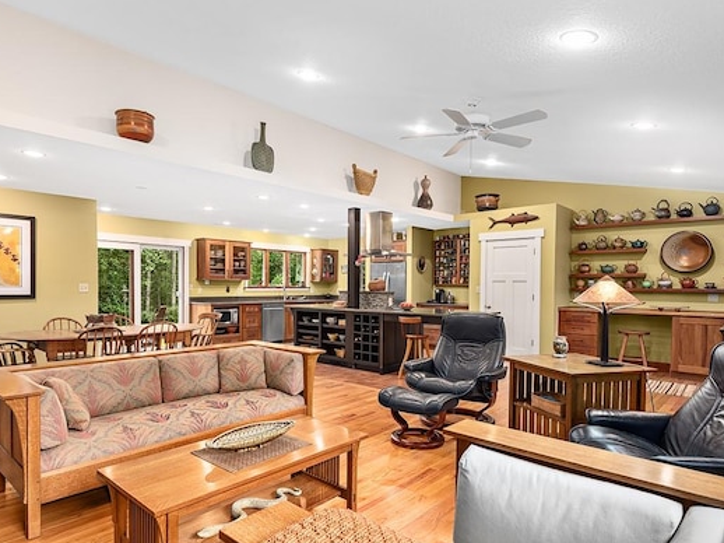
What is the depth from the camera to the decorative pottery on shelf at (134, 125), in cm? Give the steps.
Opposite edges: (115, 125), (154, 125)
Real size across the view ≈ 32.0 cm
Apparent size = 154 - 115 = 39 px
Focal length ≈ 490 px
Distance from the camera = focal length × real size / apparent size = 490 × 32.0 / 39 = 402.1 cm
